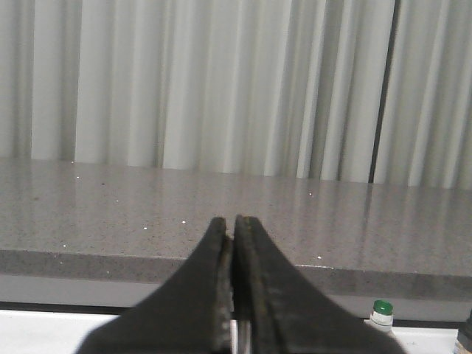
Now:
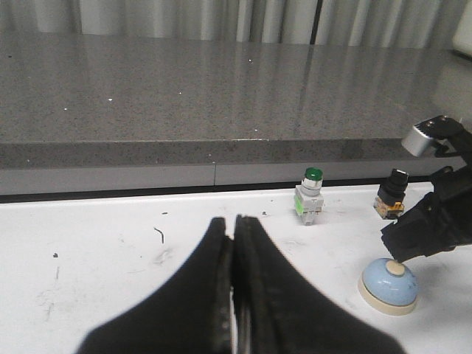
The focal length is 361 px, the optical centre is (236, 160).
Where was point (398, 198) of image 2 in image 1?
out of view
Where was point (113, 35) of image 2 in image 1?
[188, 169]
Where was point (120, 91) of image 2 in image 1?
[192, 215]
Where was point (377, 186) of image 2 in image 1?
[455, 330]
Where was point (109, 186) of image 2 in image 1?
hidden
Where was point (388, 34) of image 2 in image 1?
[448, 176]
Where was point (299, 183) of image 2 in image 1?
[367, 318]
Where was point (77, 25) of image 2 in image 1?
[159, 161]
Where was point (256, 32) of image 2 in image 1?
[315, 170]
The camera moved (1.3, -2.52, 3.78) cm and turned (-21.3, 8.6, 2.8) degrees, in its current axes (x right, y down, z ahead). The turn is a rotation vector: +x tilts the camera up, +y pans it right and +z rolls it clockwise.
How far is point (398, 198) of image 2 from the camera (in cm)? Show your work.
Match in image 1: out of view, so can't triangulate
Depth ≈ 53.4 cm
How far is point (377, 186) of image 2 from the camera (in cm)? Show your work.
Match in image 1: (455, 330)
Lens distortion: small
Without the rotation = (455, 330) rotated by (21.3, -8.6, -2.8) degrees = (375, 171)
Disparity in y = 171 − 186 = -15 px
Pixels from centre = 171 − 160 = 11 px
Depth = (focal length × move down − pixels from centre × move ahead) ÷ disparity = (361 × (-2.52) − 11 × 3.78) ÷ (-15) = (-909.72 − 41.58) ÷ (-15) = -951.3 ÷ (-15) = 63.4 cm
